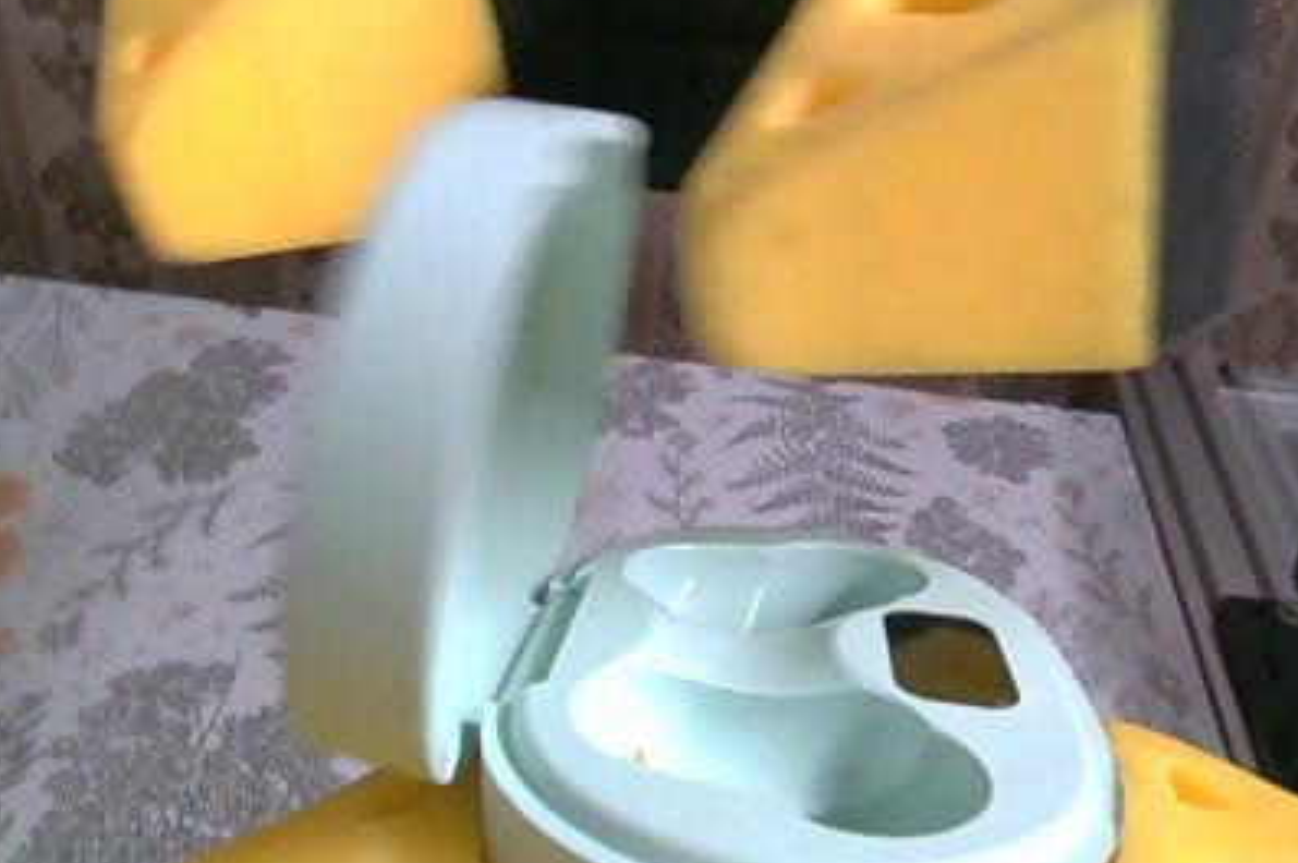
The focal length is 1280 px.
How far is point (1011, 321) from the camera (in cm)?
9.6
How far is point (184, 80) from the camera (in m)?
0.12
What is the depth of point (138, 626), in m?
0.51
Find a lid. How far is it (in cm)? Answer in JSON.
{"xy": [485, 276], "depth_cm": 6.7}
